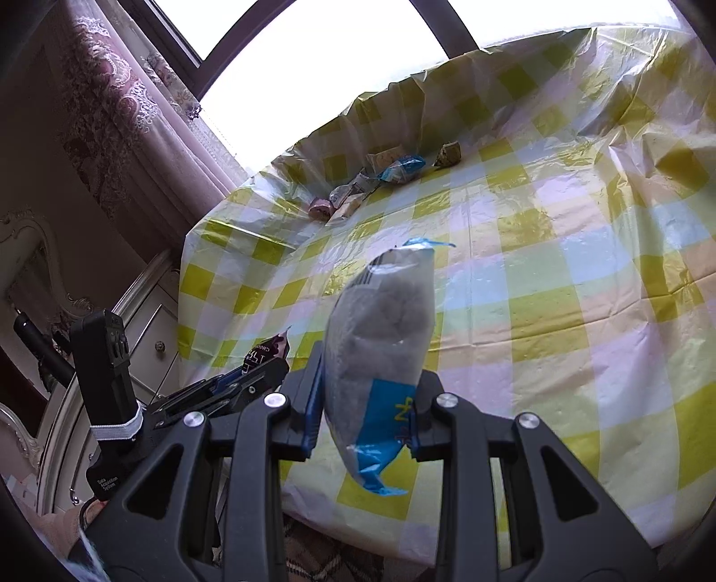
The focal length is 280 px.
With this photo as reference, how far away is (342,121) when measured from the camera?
516 mm

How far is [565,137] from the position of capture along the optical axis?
272 millimetres

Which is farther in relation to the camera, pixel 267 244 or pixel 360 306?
pixel 267 244

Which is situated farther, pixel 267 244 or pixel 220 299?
pixel 267 244

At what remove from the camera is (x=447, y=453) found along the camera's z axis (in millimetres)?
65

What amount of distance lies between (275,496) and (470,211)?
1.046ft

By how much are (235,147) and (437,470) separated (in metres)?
0.94

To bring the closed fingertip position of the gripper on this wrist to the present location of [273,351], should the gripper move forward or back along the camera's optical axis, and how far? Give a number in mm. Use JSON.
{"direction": "forward", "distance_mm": 74}

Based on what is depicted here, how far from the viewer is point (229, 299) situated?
464mm

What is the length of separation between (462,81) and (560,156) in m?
0.24

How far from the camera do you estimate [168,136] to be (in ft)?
1.48

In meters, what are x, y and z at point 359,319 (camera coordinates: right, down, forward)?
(-0.001, 0.012, 0.080)

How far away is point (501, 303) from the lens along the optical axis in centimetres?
19.4

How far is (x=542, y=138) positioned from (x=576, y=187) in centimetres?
14.7

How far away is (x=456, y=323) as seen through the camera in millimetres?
207

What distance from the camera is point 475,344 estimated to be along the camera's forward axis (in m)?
0.18

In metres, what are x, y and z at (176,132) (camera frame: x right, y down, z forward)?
(-0.465, -0.367, 0.499)

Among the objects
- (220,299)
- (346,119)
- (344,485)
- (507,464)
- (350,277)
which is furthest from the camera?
(346,119)

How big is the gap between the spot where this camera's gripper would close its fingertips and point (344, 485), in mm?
115

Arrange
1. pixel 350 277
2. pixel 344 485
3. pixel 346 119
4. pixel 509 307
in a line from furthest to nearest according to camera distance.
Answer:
pixel 346 119 > pixel 350 277 > pixel 509 307 > pixel 344 485

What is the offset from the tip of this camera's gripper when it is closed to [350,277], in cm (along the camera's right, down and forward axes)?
(-1.6, -3.9, 21.9)

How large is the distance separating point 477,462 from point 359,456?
4.1 cm

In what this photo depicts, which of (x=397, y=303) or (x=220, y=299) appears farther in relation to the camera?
(x=220, y=299)

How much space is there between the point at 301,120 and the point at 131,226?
0.65 m

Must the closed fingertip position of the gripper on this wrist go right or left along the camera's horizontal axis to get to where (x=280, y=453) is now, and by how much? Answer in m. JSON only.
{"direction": "left", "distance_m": 0.025}

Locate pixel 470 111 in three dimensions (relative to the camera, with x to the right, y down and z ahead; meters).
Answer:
(0.196, -0.304, 0.406)

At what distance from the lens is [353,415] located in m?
0.08
